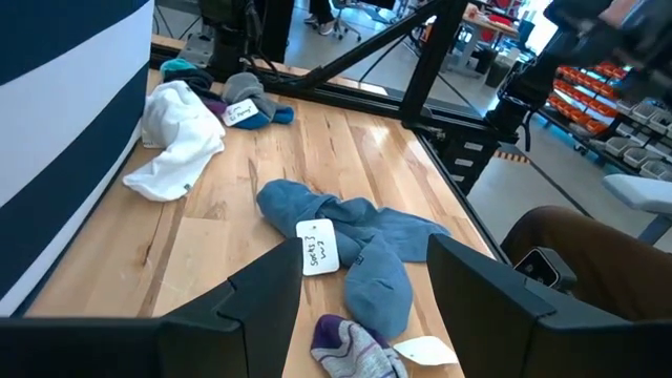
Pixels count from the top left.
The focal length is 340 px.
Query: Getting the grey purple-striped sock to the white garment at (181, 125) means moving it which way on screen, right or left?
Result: left
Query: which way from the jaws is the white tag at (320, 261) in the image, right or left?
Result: left
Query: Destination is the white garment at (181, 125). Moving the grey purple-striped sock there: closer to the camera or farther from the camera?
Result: farther
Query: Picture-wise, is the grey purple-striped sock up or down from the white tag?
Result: down
